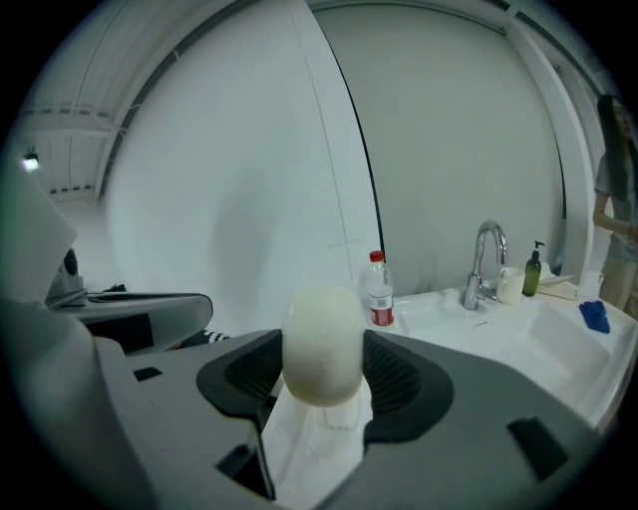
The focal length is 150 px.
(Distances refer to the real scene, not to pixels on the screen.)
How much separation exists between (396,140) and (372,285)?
0.609m

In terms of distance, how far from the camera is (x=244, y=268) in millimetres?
574

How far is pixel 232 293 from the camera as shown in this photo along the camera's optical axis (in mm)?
631

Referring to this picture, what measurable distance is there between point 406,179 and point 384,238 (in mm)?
268

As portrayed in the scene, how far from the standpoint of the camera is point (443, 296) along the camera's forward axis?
42.2cm

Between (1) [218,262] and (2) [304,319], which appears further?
(1) [218,262]

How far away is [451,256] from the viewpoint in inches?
22.49

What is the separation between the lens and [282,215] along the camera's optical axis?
18.84 inches

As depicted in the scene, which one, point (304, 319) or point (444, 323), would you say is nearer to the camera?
point (304, 319)

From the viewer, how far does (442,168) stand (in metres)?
0.497

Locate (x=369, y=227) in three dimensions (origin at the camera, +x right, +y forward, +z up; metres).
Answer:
(0.142, 0.424, 0.082)

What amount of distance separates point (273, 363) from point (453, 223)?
31.56 inches

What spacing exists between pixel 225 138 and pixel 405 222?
0.816m

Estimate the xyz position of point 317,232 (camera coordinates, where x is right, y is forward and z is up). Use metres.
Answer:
(-0.010, 0.464, 0.072)

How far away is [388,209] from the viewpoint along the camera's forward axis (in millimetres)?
585

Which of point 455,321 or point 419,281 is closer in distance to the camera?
point 455,321

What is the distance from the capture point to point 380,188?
0.572 metres

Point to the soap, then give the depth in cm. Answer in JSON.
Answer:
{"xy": [321, 345], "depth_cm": 8.5}
